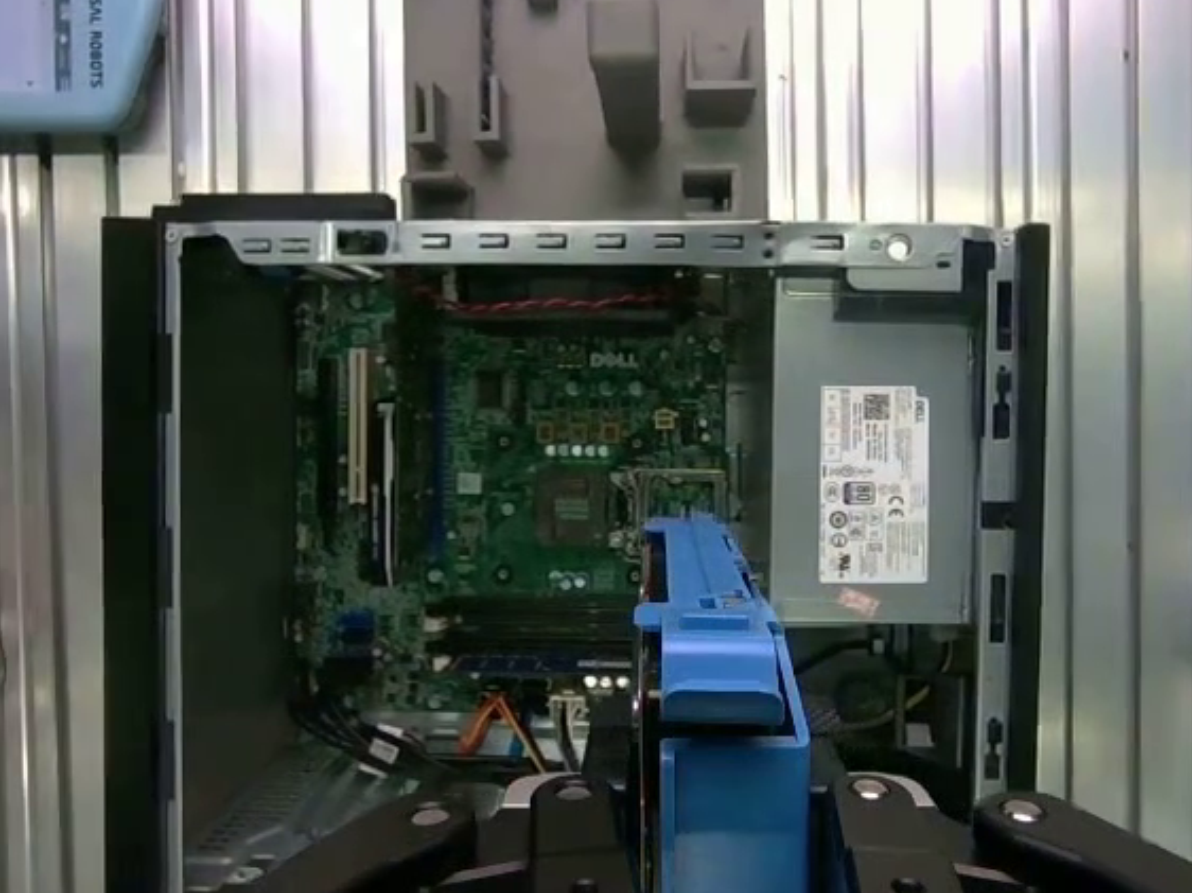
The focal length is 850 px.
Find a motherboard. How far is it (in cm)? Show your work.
Position in the image: (495, 444)
Edges: (298, 493), (729, 496)
Apparent size = √((729 - 298)² + (496 - 493)²) = 431 px
Actual size ≈ 24.2 cm
Distance = focal length × actual size / apparent size = 850 × 24.2 / 431 = 47.7 cm
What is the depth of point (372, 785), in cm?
42.7
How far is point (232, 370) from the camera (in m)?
0.381
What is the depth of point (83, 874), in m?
0.502
